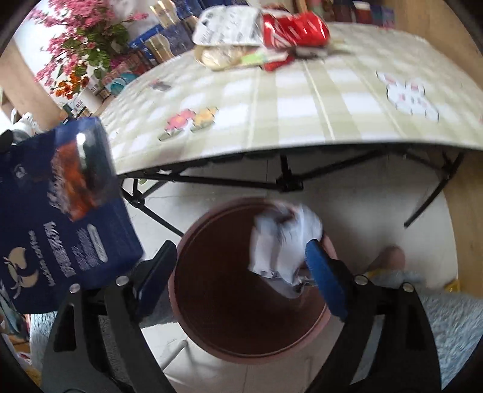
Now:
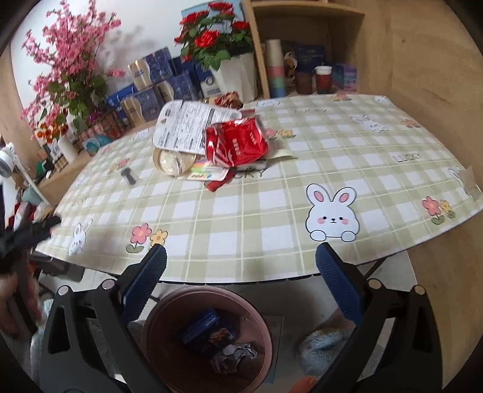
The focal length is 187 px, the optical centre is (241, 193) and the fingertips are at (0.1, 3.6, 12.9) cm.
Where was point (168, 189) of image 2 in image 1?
[214, 79]
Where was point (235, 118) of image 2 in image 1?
[287, 16]
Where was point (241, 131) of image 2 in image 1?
[296, 23]
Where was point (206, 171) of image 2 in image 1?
[261, 57]
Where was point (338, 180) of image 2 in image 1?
[404, 75]
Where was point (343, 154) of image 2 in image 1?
[401, 61]
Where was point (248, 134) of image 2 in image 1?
[306, 23]
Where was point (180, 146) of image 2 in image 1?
[227, 40]
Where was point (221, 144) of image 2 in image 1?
[280, 26]
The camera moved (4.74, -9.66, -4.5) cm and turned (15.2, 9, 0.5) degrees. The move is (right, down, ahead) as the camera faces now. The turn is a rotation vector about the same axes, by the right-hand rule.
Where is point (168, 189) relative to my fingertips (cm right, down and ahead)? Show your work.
Same point in image 1: (214, 79)
Lens distortion: too large to triangulate
Depth by eye ≈ 31.6 cm
Right of the camera ≈ -13.1 cm
Down from the camera ≈ -0.8 cm
From the fingertips = (right, down, depth) - fingertips = (-13.1, -0.8, 31.6) - (0.1, 3.6, 12.9) = (-13.2, -4.4, 18.7) cm
Between the fingers? no
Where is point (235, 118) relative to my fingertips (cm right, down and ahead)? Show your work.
Same point in image 1: (287, 16)
Lens distortion: too large to triangulate
Depth by eye ≈ 32.2 cm
Right of the camera ≈ -1.1 cm
Down from the camera ≈ -13.8 cm
From the fingertips = (right, down, depth) - fingertips = (-1.1, -13.8, 32.2) - (0.1, 3.6, 12.9) = (-1.2, -17.4, 19.3) cm
Between the fingers? no
